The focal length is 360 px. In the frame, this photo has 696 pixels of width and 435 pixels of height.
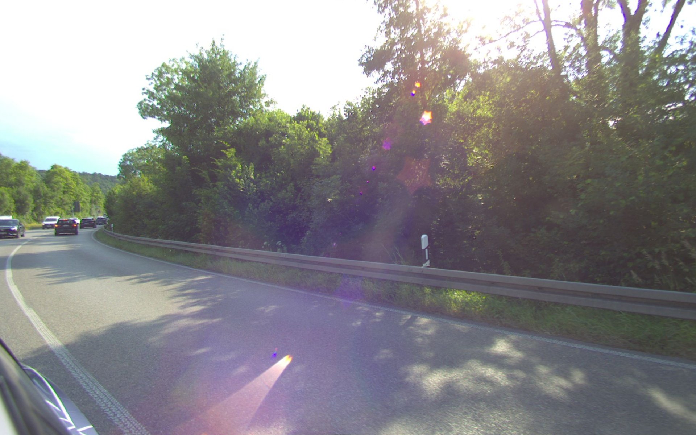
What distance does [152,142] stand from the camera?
2310 inches

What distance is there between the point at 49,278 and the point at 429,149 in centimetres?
1058

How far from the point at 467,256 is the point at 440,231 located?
0.92 meters

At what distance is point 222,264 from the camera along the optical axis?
1094 cm

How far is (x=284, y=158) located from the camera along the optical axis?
17561 millimetres

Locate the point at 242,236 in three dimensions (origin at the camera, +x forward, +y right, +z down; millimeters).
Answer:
(14122, -3923, 752)

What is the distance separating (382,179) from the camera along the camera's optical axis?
32.9 ft

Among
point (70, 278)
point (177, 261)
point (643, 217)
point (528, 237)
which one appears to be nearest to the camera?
point (643, 217)

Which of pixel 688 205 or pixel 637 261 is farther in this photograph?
pixel 637 261

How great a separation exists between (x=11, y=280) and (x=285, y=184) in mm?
9194

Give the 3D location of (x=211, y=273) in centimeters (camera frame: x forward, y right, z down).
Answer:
(1041, -377, 160)

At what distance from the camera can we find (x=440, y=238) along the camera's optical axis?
9.97 metres

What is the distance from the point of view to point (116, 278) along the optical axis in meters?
9.72

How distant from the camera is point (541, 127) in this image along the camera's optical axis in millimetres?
10894

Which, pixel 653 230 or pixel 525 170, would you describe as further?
pixel 525 170

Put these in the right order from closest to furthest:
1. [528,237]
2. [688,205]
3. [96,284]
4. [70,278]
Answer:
[688,205] < [96,284] < [70,278] < [528,237]

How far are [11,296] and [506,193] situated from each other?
13.2 m

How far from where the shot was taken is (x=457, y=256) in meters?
9.58

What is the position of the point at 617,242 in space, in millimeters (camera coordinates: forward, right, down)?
(6722, 5105, 471)

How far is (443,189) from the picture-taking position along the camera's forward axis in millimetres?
9485

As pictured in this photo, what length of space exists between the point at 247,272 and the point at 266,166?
993 cm

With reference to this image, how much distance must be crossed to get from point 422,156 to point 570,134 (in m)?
4.80

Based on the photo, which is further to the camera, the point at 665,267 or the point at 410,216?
the point at 410,216
